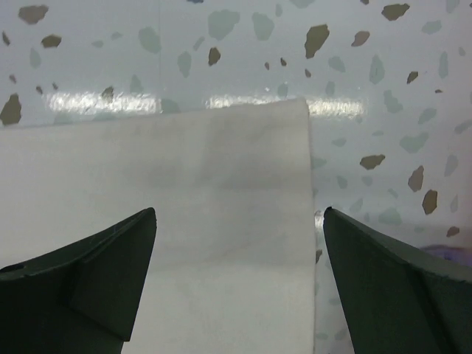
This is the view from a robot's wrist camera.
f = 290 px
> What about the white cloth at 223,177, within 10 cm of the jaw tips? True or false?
true
